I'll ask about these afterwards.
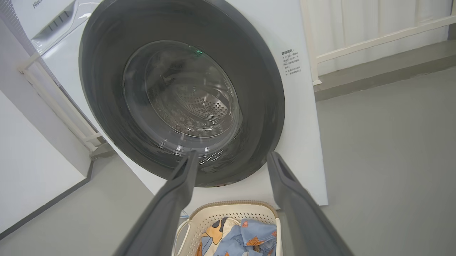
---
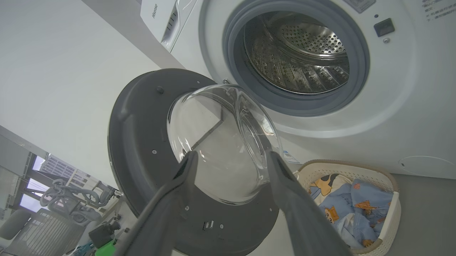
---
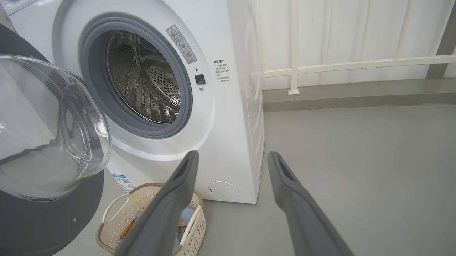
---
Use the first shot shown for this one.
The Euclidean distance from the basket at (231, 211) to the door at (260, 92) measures fifteen inches.
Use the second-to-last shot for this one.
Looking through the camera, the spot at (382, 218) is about fifteen inches away.
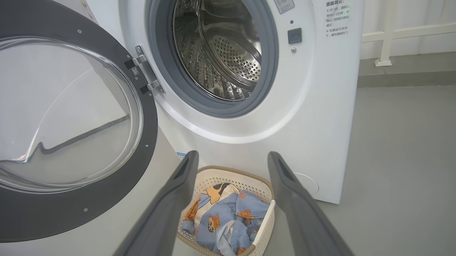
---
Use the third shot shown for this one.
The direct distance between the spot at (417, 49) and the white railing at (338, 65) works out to sixteen inches.
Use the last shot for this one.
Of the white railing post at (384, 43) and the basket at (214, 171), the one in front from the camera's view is the basket.
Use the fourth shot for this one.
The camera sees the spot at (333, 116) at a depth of twelve inches.
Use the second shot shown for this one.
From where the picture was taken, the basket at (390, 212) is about thirteen inches away.
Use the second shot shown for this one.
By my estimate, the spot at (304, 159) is twenty-seven inches from the camera.
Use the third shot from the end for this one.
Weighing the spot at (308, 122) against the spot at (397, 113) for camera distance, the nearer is the spot at (397, 113).
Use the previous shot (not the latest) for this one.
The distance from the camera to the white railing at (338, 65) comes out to forty inches.
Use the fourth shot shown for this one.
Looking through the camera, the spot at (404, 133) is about twenty-three inches away.
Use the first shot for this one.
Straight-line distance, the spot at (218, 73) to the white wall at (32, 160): sixty-three inches.
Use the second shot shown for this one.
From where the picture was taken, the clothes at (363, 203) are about seventeen inches away.
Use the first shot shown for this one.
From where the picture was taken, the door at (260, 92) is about thirteen inches away.
